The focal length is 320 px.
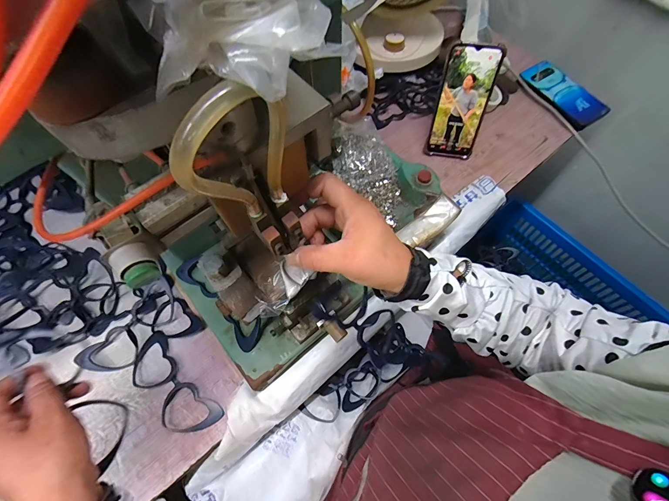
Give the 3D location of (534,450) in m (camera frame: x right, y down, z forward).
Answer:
(0.136, 0.136, 0.220)

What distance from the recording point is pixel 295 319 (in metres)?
0.37

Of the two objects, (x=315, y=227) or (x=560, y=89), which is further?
(x=560, y=89)

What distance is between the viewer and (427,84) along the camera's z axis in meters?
0.63

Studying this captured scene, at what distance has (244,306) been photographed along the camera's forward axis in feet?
0.95

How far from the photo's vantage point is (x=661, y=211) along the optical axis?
31.85 inches

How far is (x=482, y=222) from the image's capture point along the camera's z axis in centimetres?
52.7

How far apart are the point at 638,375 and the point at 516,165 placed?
437mm

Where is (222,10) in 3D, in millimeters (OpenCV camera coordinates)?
(-35, -74, 100)

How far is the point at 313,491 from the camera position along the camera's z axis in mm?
431

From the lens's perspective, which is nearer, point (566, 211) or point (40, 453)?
point (40, 453)

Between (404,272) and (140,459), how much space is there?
403 mm

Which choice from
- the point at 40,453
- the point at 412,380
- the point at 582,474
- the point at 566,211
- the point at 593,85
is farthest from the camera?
the point at 566,211

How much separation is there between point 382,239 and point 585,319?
202mm

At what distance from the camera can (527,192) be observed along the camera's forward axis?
1.14m

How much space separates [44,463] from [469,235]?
541mm

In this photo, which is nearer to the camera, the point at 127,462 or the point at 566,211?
the point at 127,462

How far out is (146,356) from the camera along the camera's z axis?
44.3 cm

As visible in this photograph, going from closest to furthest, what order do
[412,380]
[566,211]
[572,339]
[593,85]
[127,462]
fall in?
[572,339] → [127,462] → [412,380] → [593,85] → [566,211]

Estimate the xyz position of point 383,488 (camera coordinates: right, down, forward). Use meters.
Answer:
(0.038, 0.185, 0.251)

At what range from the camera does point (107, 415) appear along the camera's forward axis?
0.42 m

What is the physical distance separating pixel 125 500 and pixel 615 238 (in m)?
1.38

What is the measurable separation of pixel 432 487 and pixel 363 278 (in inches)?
6.32
